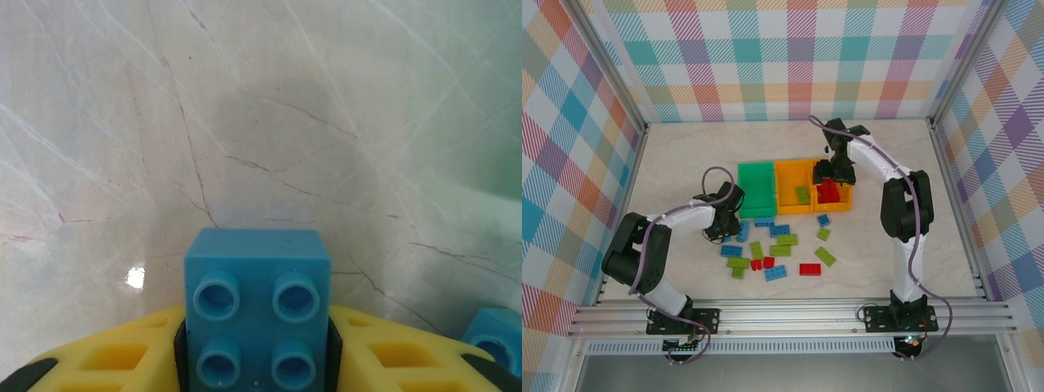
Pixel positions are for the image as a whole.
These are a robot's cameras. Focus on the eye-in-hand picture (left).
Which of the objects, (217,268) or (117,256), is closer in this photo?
(217,268)

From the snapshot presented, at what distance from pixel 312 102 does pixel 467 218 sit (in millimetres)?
51

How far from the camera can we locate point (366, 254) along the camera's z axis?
0.09 meters

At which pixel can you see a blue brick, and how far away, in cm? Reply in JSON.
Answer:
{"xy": [257, 318], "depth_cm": 7.0}

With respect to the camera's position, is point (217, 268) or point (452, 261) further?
point (452, 261)

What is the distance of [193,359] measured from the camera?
0.237 feet

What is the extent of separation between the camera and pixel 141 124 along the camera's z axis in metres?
0.08

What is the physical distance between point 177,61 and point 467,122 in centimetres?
7.3

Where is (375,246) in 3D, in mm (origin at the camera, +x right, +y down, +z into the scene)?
(30, 14, 89)

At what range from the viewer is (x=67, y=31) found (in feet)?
0.26

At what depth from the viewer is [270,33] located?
0.08 metres

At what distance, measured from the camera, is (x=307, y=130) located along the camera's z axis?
83 mm

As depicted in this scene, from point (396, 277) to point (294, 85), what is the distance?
0.189 feet

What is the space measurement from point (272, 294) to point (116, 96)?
2.39 inches

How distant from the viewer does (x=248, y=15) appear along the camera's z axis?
0.08 meters

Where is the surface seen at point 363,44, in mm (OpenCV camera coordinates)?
(24, -36, 78)

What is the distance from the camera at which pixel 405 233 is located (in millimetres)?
88
